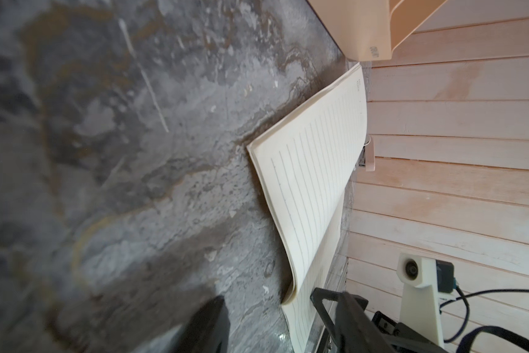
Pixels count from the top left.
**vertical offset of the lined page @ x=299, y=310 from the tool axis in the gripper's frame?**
4.5 inches down

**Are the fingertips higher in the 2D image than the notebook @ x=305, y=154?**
no

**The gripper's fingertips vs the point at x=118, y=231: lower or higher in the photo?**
lower

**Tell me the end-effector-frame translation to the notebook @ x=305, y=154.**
0.6 inches right, then 1.7 inches up, then 2.8 inches forward

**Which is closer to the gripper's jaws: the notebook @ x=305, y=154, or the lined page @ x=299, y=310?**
the notebook

